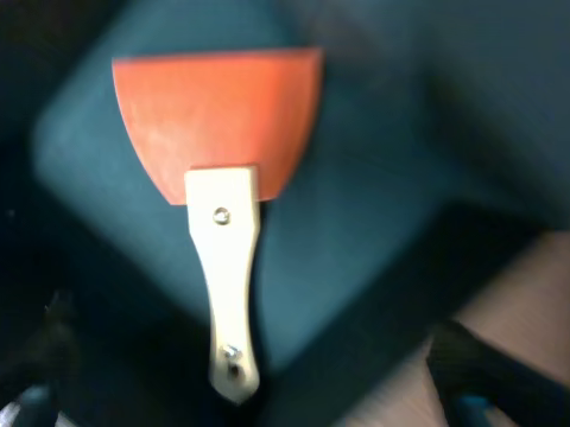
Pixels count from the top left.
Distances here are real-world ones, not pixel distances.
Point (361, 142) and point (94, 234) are 15.4 cm apart.
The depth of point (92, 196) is 20.0 cm.
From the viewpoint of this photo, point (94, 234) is 20.4 cm away.
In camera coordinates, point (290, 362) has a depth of 22.8 cm.
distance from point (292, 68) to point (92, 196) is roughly 12.5 cm
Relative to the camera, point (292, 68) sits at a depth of 18.7 cm.
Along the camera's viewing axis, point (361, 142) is 21.0 cm out.
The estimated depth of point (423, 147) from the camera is 21.4 cm.
